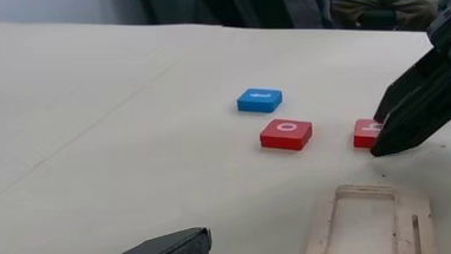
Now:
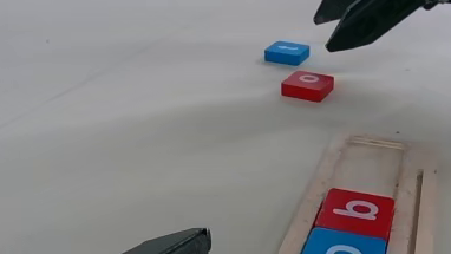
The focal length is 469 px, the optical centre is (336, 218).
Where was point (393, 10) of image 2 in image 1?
moved
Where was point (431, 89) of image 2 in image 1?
hidden
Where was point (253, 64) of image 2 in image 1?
[226, 114]
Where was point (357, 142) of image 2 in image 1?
[345, 191]
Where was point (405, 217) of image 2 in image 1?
out of view
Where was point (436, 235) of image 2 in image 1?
out of view
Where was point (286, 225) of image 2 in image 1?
out of view
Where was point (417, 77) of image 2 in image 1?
hidden
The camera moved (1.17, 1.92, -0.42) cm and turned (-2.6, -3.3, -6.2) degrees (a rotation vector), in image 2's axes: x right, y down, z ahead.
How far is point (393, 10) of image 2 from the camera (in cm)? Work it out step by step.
Same point in image 1: it moved, so can't triangulate
Estimated depth ≈ 31.2 cm
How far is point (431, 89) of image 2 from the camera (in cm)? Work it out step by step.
Same point in image 1: hidden, so can't triangulate
Estimated depth ≈ 37.3 cm
